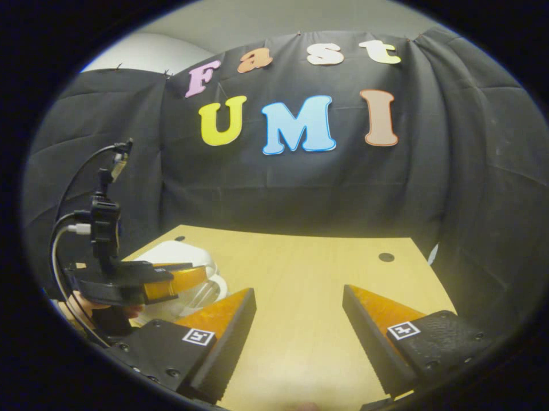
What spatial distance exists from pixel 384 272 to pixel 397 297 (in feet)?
0.386

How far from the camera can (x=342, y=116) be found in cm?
66.7

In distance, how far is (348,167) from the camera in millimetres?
714

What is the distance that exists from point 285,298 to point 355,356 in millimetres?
245

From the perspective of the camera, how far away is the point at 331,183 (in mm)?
751

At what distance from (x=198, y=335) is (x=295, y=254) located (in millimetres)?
586

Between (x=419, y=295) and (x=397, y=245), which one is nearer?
(x=419, y=295)

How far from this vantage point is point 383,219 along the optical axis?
71.2 centimetres

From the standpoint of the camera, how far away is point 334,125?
0.686m

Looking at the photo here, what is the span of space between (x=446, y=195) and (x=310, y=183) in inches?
25.12

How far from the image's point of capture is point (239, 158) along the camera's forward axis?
0.848m

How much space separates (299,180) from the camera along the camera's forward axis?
0.792 meters

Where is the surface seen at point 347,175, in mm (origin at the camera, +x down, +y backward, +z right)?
(-145, -722, 296)

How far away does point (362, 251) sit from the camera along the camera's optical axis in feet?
1.940

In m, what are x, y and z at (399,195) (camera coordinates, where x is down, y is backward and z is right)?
(-0.061, -0.666, 0.518)

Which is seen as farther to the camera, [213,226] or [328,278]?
[213,226]

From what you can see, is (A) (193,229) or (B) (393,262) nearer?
(B) (393,262)
